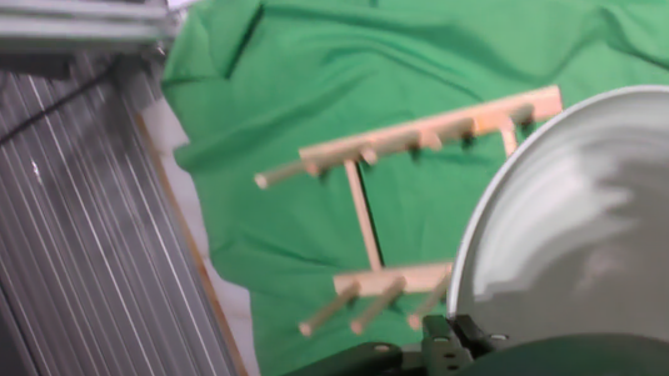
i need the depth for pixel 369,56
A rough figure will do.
449 millimeters
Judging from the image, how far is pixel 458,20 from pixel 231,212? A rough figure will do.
268 millimeters
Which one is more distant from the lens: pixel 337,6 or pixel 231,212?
Pixel 231,212
